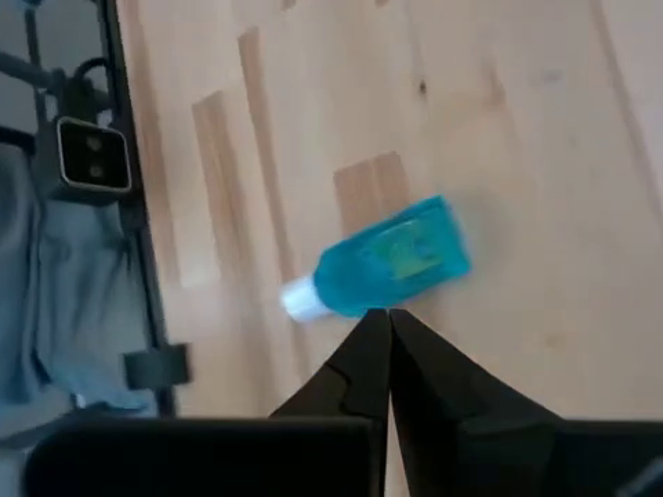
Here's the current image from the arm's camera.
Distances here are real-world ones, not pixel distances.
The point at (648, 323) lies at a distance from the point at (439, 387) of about 5.7 inches.
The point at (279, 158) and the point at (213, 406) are 6.0 inches apart.
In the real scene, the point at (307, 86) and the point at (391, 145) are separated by 2.4 inches, point to point.
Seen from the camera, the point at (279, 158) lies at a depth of 9.9 inches.
